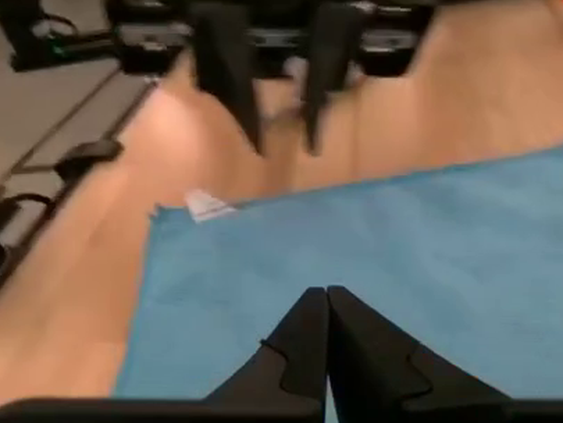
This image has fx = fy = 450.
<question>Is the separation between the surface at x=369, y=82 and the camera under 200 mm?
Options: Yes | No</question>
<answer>No</answer>
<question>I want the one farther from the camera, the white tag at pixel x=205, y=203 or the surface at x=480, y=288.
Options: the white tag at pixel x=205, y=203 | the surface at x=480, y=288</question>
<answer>the white tag at pixel x=205, y=203</answer>
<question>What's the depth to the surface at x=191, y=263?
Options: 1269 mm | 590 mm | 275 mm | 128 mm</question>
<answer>275 mm</answer>
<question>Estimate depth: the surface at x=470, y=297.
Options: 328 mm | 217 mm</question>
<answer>217 mm</answer>
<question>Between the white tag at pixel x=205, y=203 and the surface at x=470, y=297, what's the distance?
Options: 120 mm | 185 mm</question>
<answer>185 mm</answer>
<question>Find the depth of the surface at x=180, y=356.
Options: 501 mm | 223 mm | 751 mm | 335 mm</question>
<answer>223 mm</answer>
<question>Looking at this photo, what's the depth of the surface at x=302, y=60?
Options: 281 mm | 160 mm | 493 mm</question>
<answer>281 mm</answer>
